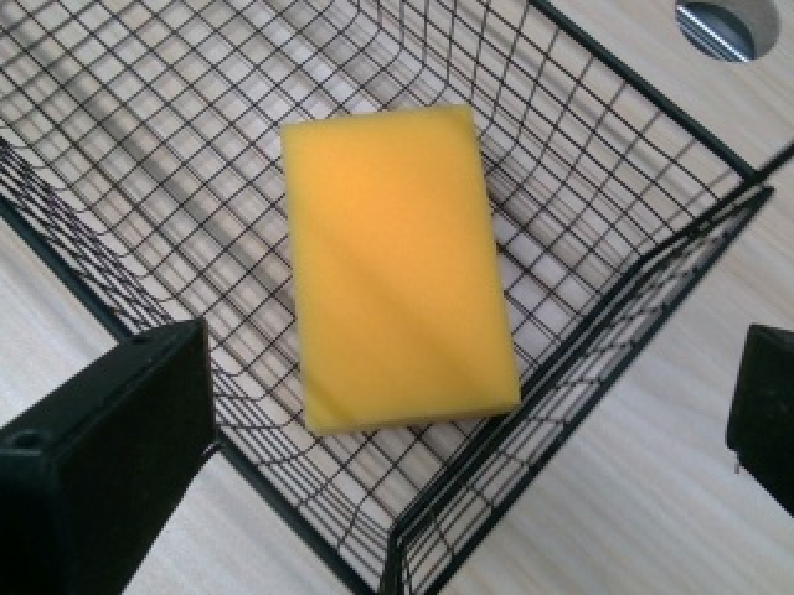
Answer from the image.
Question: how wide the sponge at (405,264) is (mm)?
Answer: About 68 millimeters

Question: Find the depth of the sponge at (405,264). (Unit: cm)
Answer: About 18.0 centimeters

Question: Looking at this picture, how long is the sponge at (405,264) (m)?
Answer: About 0.109 meters

